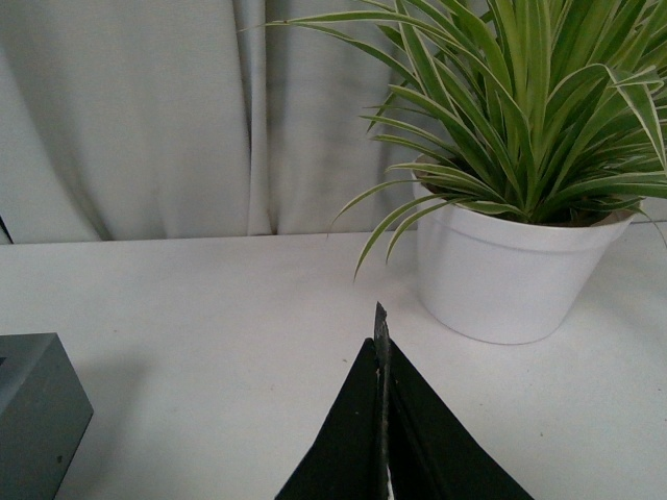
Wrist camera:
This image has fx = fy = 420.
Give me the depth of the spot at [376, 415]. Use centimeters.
About 7.4 centimetres.
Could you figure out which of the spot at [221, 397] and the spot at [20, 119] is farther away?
The farther one is the spot at [20, 119].
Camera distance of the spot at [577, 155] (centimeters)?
Depth: 29.9 centimetres.
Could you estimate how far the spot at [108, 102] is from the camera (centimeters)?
The spot at [108, 102] sits about 42.9 centimetres away.
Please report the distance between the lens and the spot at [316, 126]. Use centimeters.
It's 46.0 centimetres away.
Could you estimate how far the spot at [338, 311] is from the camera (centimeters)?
That's 41.4 centimetres.
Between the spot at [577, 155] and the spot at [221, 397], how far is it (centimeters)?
Roughly 32.4 centimetres in a straight line.
